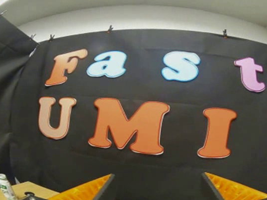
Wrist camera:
Q: Please report the distance between the lens and the black cloth wall near (155, 168).
A. 68.6 centimetres
B. 124.7 centimetres
A: A. 68.6 centimetres
Q: Determine the distance from the black cloth wall near (155, 168) to the spot at pixel (173, 109).
A. 33.0 centimetres
B. 19.3 centimetres
C. 56.6 centimetres
A: A. 33.0 centimetres
Q: So how far is the spot at pixel (199, 143) from the spot at pixel (222, 101)?
A. 15.2 centimetres
B. 25.8 centimetres
C. 8.9 centimetres
A: B. 25.8 centimetres
Q: What's the straight distance from the spot at pixel (90, 57) over to the spot at pixel (83, 177)?
A. 78.2 centimetres
B. 37.6 centimetres
C. 162.6 centimetres
A: A. 78.2 centimetres
Q: Give me the range from the camera to the spot at pixel (161, 101).
A. 76.4 centimetres
B. 132.9 centimetres
A: A. 76.4 centimetres
Q: Depth estimate for the spot at pixel (90, 57), please.
A. 52.8 centimetres
B. 94.7 centimetres
A: B. 94.7 centimetres
Q: Camera-to-spot at pixel (199, 143) range?
A. 120.1 centimetres
B. 20.8 centimetres
C. 37.4 centimetres
D. 67.0 centimetres
A: D. 67.0 centimetres
Q: what's the gap in depth from the spot at pixel (83, 177) to the spot at pixel (90, 41)
A. 48.2 centimetres
B. 22.9 centimetres
A: B. 22.9 centimetres
